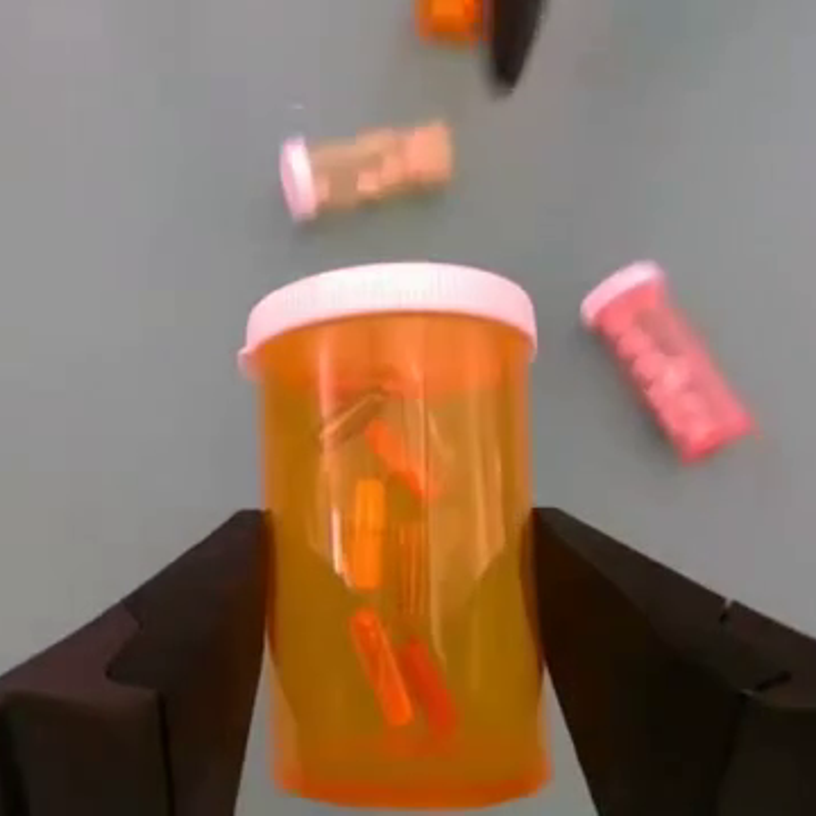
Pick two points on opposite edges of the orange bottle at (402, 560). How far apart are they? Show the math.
Physical size ~ 3.2 cm
Endpoints: (272, 568), (526, 554)
Size in pixels = sqrt((526 - 272)**2 + (568 - 554)**2) = 254 px
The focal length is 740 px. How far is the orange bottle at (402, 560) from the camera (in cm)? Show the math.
Depth = focal length * physical size / size in pixels = 740 * 3.2 / 254 = 9.3 cm
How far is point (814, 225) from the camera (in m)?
0.27
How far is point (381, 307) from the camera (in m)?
0.09
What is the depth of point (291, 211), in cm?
28.5
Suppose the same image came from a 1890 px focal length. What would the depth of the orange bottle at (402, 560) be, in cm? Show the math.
Depth = focal length * physical size / size in pixels = 1890 * 3.2 / 254 = 23.8 cm
